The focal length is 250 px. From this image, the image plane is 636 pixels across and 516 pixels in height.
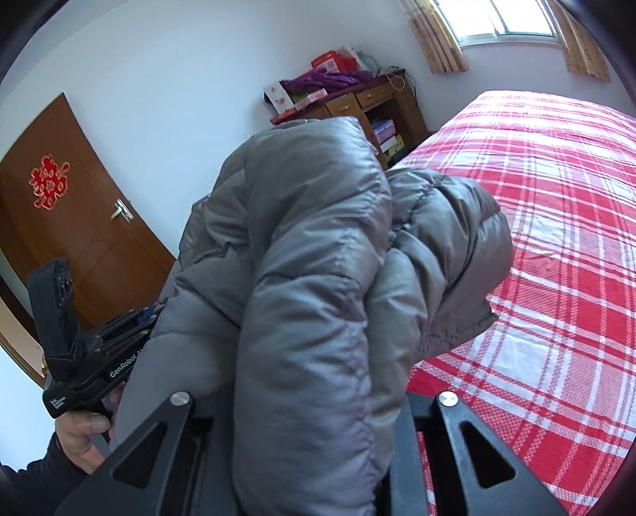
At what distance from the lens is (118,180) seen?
3.635 ft

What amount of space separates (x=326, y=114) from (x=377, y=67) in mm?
1080

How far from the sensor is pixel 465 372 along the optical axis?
0.450 ft

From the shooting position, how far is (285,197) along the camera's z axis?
8.9 cm

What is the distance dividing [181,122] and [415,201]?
5.597 ft

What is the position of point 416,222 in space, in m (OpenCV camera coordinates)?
(0.044, -0.020, 0.093)

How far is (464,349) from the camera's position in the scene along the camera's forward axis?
0.148 metres

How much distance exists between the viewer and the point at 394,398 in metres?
0.063

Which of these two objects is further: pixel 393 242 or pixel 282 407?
pixel 393 242

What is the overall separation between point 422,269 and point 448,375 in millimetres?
113

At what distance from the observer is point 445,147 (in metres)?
0.391

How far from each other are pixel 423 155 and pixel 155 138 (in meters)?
1.553

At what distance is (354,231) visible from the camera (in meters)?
0.075

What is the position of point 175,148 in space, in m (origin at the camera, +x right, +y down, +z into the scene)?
(-0.866, -0.788, 1.261)

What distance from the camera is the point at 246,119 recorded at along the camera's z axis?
4.724 ft

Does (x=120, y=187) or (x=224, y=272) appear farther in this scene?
(x=120, y=187)

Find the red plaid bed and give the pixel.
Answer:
[557,246]

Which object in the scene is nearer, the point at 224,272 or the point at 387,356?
the point at 387,356
